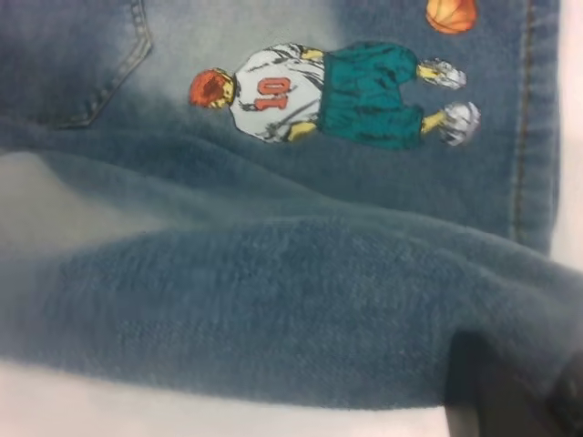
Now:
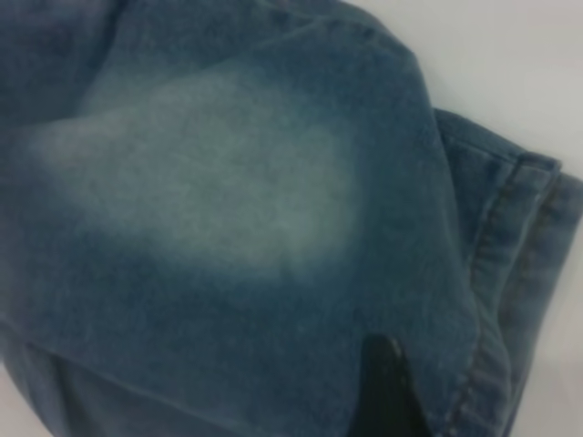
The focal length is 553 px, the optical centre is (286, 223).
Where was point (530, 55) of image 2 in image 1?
out of view
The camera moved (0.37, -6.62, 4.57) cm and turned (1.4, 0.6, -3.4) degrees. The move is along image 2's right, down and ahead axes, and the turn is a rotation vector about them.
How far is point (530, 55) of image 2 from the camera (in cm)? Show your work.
In image 1: out of view, so can't triangulate
Depth ≈ 31.6 cm
